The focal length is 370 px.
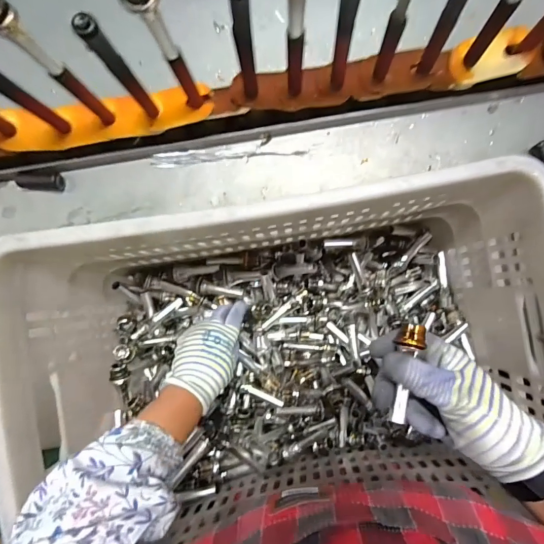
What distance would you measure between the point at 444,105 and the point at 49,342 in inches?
20.75

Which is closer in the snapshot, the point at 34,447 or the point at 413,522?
the point at 413,522

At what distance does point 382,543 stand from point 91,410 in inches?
15.11

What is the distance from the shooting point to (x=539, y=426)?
0.854 ft

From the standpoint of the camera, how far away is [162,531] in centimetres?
32.8

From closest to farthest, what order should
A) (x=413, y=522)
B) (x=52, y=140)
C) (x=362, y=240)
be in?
(x=413, y=522), (x=52, y=140), (x=362, y=240)

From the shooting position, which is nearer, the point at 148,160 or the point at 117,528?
the point at 117,528

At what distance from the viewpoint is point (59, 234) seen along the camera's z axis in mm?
342

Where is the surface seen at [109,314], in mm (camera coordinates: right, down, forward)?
(-221, 60, 531)

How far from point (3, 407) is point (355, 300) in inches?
17.21

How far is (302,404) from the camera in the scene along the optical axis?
1.743 feet

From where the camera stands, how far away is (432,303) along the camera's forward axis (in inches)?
21.23

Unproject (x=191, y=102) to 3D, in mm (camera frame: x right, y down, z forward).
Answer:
(-87, -187, 425)

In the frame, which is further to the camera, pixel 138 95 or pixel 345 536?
pixel 138 95

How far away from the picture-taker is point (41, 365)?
39.6 centimetres

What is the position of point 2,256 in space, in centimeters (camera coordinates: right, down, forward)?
(-23.3, -1.3, 34.6)

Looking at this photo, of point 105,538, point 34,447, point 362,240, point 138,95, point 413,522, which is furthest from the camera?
point 362,240

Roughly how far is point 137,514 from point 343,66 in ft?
1.524

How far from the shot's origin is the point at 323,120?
44.4 cm

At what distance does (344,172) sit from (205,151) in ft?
0.546

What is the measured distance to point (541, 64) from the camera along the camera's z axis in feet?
1.367

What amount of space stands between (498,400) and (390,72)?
1.203ft

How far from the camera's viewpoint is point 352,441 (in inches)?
19.89
